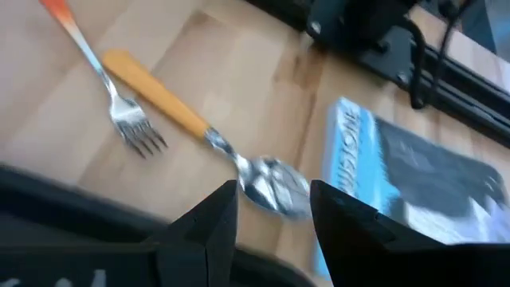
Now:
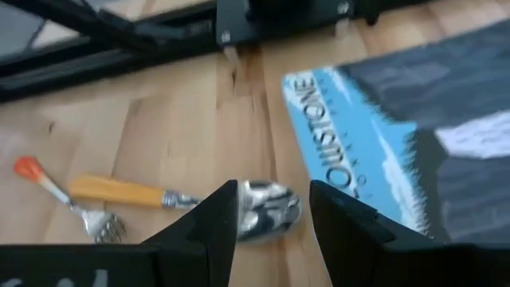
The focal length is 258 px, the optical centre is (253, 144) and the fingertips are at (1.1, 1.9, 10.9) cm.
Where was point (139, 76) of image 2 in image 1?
out of view
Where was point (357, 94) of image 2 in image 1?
[378, 147]
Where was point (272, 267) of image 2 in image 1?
[270, 238]
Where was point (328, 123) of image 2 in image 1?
[353, 158]
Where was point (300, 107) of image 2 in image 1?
[342, 129]
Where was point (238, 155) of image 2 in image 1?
[276, 133]
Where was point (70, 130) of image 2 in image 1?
out of view
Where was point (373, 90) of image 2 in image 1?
[388, 152]
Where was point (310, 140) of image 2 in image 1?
[337, 158]
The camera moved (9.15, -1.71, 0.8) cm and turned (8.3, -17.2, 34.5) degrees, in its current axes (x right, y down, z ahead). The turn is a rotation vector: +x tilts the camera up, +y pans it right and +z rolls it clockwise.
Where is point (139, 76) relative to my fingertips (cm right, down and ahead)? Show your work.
Same point in image 1: out of view, so can't triangulate
Estimated depth ≈ 28.1 cm
Right of the camera = (x − centre x) × depth ÷ focal length = (139 − 253) × 28.1 ÷ 258 = -12.4 cm
Down from the camera = (y − centre y) × depth ÷ focal length = (76 − 144) × 28.1 ÷ 258 = -7.4 cm
Offset = (right, down, depth) − fingertips = (-12.4, -7.4, 28.1) − (1.1, 1.9, 10.9) = (-13.5, -9.3, 17.2) cm
If I closed now, would that point be between the fingertips? no
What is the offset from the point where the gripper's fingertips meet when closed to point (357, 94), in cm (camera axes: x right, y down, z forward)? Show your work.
Same point in image 1: (378, 147)
Lens distortion: small
Corrected for the turn = (378, 147) rotated by (-8.3, 17.2, -34.5) degrees = (472, 75)
Disparity in x = 472 − 357 = 115 px
Pixels from centre = 472 − 253 = 219 px
Depth = (focal length × move right − pixels from centre × move ahead) ÷ disparity = (258 × 9.15 − 219 × 0.8) ÷ 115 = (2360.7 − 175.2) ÷ 115 = 2185.5 ÷ 115 = 19.0 cm
Right of the camera = (x − centre x) × depth ÷ focal length = (357 − 253) × 19.0 ÷ 258 = 7.7 cm
Down from the camera = (y − centre y) × depth ÷ focal length = (94 − 144) × 19.0 ÷ 258 = -3.7 cm
Offset = (right, down, depth) − fingertips = (7.7, -3.7, 19.0) − (1.1, 1.9, 10.9) = (6.6, -5.6, 8.1) cm
If I closed now, would that point be between the fingertips? no
